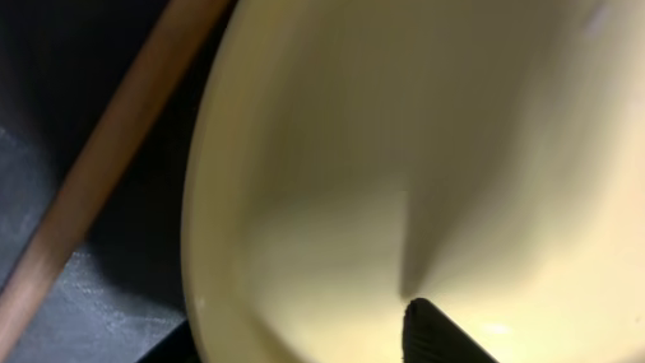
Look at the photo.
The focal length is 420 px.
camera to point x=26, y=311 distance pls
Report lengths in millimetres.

The depth is 80 millimetres.

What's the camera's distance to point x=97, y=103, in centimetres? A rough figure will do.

Estimated at 7 centimetres.

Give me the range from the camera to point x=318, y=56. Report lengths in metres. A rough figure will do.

About 0.07 metres.

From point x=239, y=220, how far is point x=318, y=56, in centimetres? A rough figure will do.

Roughly 3 centimetres in a straight line.

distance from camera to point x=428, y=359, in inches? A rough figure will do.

About 3 inches.

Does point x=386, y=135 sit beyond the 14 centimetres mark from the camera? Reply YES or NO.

NO

